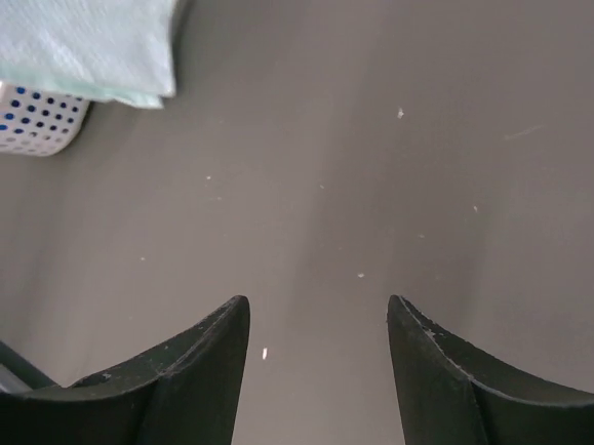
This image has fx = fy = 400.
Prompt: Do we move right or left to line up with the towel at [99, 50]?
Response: left

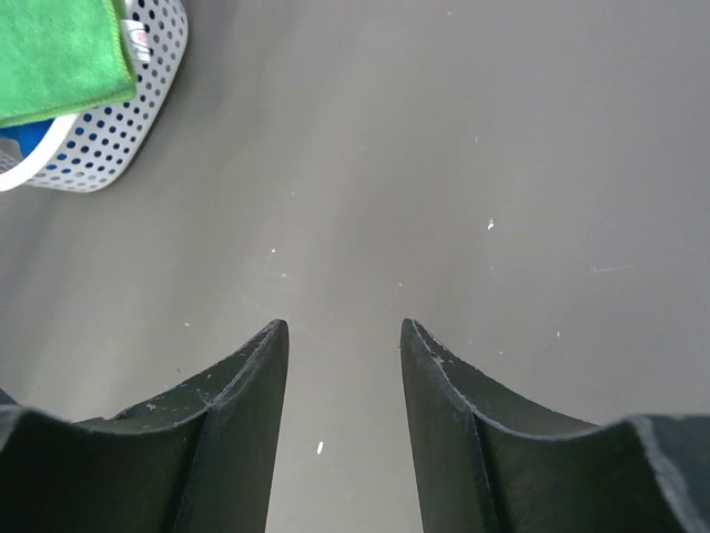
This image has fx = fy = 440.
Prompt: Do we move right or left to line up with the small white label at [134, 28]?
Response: left

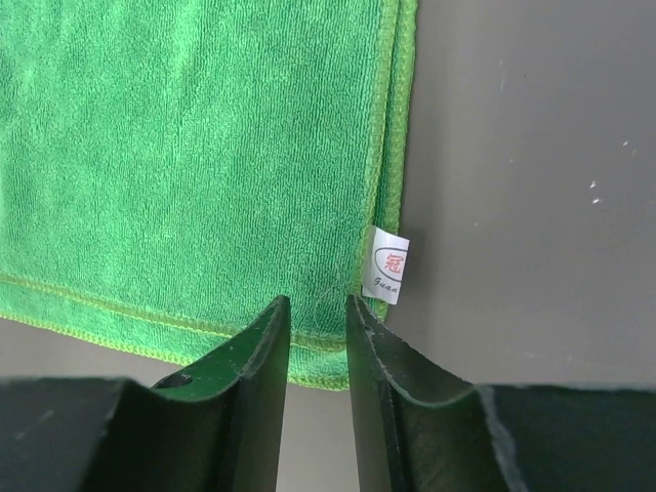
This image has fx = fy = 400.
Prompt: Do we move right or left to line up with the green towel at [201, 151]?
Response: left

